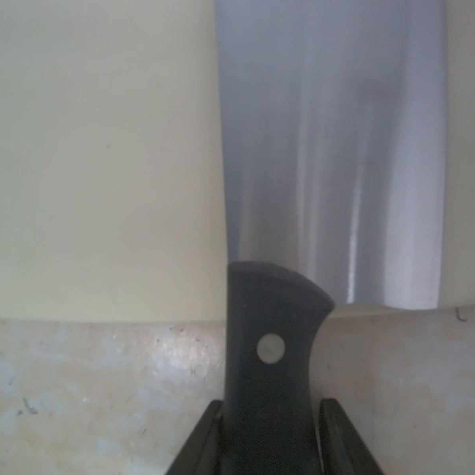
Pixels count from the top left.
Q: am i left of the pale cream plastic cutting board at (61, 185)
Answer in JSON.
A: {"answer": false}
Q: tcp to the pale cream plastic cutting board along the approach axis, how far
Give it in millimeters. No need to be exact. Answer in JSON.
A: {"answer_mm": 27}
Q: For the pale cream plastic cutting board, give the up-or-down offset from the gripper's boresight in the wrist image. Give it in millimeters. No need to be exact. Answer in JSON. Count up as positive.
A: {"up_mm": 64}
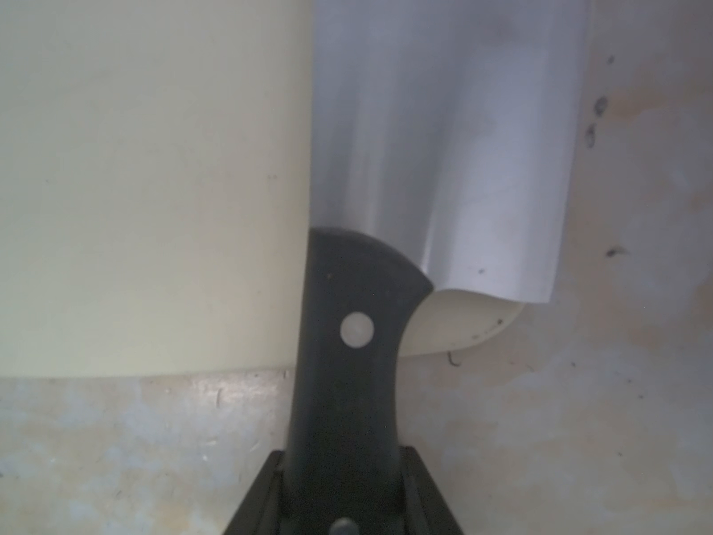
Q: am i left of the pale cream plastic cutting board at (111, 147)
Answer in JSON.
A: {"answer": false}
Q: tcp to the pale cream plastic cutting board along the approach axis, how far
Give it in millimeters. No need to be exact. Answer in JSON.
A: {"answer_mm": 27}
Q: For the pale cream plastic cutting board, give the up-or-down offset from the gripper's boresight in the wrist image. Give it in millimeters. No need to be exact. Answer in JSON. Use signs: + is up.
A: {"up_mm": 80}
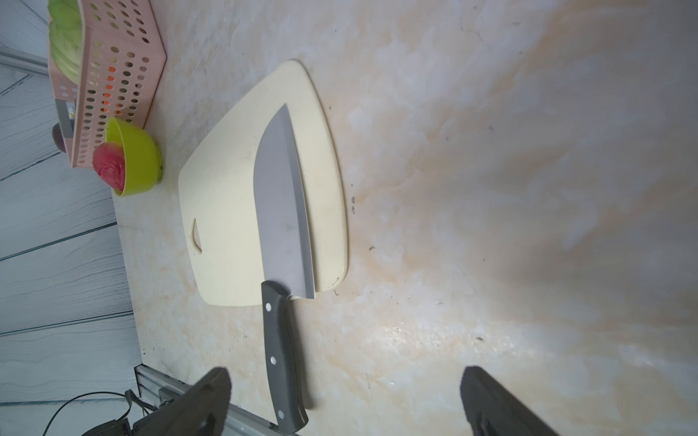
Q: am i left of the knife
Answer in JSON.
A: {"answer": false}
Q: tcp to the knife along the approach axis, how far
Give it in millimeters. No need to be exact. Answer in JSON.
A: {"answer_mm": 145}
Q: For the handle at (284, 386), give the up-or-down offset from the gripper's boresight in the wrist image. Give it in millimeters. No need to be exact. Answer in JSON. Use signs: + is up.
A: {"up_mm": -129}
